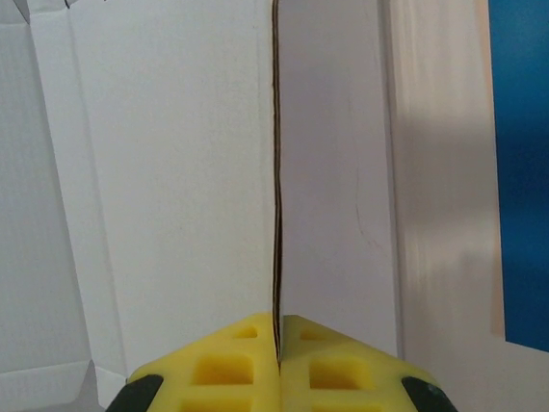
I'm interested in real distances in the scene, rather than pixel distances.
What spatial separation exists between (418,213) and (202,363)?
0.503 metres

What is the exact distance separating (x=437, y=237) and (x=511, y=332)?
0.453 ft

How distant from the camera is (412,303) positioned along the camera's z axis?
0.544m

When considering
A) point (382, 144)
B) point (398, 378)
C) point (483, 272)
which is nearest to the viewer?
point (398, 378)

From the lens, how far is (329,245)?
0.453 metres

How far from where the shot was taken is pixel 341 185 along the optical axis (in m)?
0.466

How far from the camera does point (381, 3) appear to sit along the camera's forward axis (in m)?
0.535

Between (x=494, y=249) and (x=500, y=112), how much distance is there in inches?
6.42

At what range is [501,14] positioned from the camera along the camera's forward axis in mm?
424

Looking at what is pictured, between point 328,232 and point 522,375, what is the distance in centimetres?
27.8

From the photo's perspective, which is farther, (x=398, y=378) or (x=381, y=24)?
(x=381, y=24)

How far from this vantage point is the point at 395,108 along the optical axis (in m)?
0.540

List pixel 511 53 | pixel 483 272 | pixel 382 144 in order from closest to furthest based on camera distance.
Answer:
pixel 511 53
pixel 483 272
pixel 382 144

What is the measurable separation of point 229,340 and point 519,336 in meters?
0.482

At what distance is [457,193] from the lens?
48.0 centimetres

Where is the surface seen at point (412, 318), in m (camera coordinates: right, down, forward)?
(0.199, 0.161, 0.545)

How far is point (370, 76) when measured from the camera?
0.503 m

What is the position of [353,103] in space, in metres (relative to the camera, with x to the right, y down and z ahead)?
(0.102, -0.132, 0.482)

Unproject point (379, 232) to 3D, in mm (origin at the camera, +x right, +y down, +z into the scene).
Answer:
(142, 36, 509)

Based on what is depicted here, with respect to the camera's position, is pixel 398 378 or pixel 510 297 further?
pixel 510 297

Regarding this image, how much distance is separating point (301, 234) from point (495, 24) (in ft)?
1.089

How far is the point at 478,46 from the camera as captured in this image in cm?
44.6

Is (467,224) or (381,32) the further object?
(381,32)
